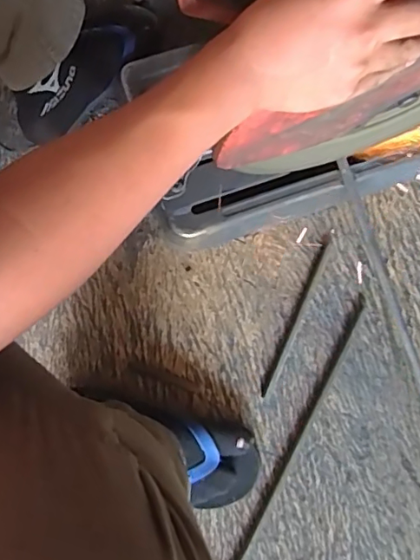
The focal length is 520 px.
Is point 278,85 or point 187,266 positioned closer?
point 278,85

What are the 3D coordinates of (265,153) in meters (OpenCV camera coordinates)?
(0.046, -0.113, 0.461)

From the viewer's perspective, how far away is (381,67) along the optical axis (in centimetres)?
34.4

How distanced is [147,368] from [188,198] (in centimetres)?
22.8

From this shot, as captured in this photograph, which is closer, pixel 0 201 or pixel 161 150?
pixel 0 201

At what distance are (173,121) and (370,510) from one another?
57.5 centimetres

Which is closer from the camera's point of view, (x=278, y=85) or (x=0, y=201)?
(x=0, y=201)

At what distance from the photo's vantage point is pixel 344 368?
707 mm

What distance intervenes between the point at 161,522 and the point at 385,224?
590 mm

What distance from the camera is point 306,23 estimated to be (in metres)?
0.31

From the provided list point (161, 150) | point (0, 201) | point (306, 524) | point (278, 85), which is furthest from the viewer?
point (306, 524)

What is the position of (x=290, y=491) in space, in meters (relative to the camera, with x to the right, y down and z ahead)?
(0.095, 0.258, 0.679)

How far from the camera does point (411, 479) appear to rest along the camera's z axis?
27.38 inches

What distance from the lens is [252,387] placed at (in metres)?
0.69

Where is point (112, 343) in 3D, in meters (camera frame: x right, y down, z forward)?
(-0.131, 0.082, 0.682)

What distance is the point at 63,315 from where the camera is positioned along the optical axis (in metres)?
0.68

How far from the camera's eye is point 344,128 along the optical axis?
0.47m

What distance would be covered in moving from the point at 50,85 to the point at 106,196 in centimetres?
40.7

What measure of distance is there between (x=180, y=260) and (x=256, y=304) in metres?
0.12

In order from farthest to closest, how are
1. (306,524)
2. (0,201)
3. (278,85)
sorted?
1. (306,524)
2. (278,85)
3. (0,201)

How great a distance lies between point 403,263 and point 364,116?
326mm

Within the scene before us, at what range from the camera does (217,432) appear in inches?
24.89

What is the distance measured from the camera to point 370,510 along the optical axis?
0.68 meters
